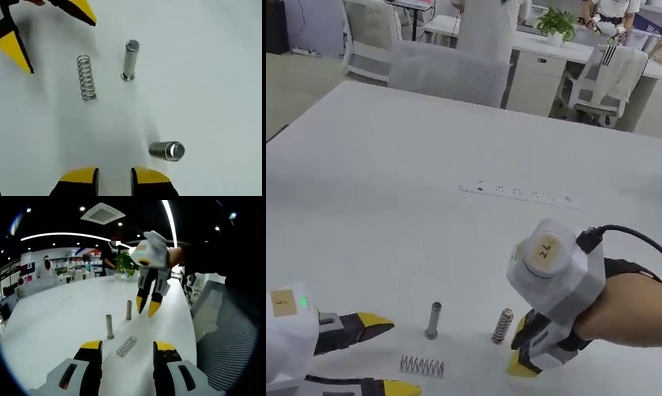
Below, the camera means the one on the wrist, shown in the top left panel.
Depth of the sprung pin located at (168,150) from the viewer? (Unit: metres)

0.106

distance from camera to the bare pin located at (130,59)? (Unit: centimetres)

13.5

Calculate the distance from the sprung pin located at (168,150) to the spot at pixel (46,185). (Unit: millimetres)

132

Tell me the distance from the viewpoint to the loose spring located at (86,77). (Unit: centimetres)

17.2

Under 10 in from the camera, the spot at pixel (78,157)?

Yes

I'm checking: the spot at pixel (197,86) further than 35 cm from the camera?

No

